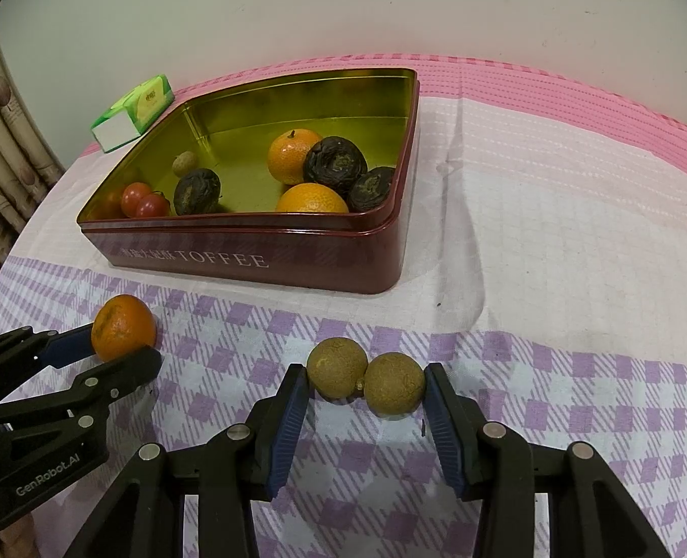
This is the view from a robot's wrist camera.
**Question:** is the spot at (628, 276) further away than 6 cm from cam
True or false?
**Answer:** true

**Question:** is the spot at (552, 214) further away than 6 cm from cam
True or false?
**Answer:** true

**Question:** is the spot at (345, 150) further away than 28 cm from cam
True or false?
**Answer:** false

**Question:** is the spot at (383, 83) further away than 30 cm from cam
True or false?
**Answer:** false

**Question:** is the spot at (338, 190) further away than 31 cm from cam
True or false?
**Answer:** false

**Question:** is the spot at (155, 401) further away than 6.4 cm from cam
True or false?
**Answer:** true

